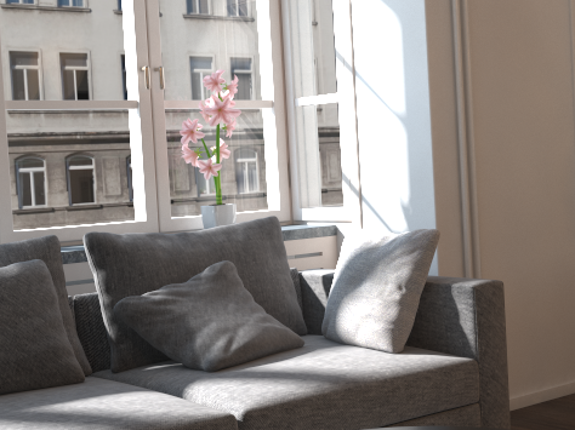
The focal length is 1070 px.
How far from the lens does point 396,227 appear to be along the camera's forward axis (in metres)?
4.41

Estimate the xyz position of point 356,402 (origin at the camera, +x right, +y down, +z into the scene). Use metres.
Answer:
(0.21, 0.56, 3.21)

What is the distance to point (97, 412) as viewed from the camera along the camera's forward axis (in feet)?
9.70

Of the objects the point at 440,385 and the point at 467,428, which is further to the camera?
the point at 440,385

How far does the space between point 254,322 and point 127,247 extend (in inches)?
20.9

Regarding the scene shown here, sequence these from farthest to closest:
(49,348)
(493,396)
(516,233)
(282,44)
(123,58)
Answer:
(123,58)
(282,44)
(516,233)
(493,396)
(49,348)

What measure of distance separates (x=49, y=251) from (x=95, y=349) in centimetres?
38

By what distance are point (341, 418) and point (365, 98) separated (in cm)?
173

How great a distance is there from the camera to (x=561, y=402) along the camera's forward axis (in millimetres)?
4547

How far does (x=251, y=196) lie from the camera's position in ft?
176

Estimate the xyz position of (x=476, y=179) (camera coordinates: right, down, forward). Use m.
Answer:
(0.76, -0.14, 4.30)

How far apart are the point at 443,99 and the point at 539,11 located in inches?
28.4

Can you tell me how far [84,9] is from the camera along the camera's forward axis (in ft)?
174

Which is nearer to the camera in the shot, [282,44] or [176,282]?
[176,282]

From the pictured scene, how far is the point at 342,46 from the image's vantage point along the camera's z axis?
4.59m

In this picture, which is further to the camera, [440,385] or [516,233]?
[516,233]

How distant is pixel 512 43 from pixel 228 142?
1941 inches

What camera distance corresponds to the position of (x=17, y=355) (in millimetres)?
3272

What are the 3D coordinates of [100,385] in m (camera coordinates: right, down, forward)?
(-0.57, 0.52, 3.32)

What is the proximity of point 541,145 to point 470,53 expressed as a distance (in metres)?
0.60

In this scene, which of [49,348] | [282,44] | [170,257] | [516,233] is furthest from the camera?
[282,44]

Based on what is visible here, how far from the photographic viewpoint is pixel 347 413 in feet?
10.5

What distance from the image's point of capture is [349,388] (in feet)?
10.6
